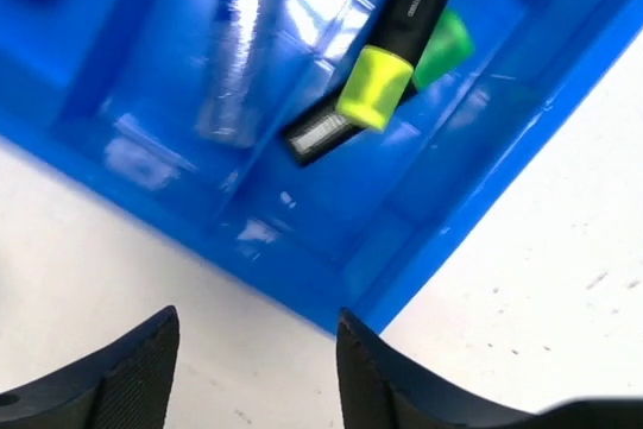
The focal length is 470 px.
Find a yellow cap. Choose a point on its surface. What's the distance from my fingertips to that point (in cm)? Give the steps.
Where the fingertips would meet: pixel (256, 317), depth ~ 14.9 cm
Yellow cap: pixel (379, 76), depth ~ 21.1 cm
Forward = object depth - fingertip depth = 21.1 - 14.9 = 6.2 cm
Right of the fingertips ~ 5.4 cm
Down from the fingertips ~ -10.3 cm
Distance = sqrt(forward**2 + right**2 + down**2) = sqrt(6.2**2 + 5.4**2 + (-10.3)**2) = 13.2 cm
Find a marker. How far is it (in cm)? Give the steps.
Position in the image: (411, 11)
Opposite edges: (371, 31), (421, 55)
Size in pixels = sqrt((421 - 371)**2 + (55 - 31)**2) = 55 px
True size ~ 2.6 cm
Distance from the camera = focal length * true size / size in pixels = 470 * 2.6 / 55 = 22.2 cm
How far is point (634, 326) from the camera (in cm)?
31.1
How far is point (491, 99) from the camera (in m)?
0.222
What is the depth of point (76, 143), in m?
0.195
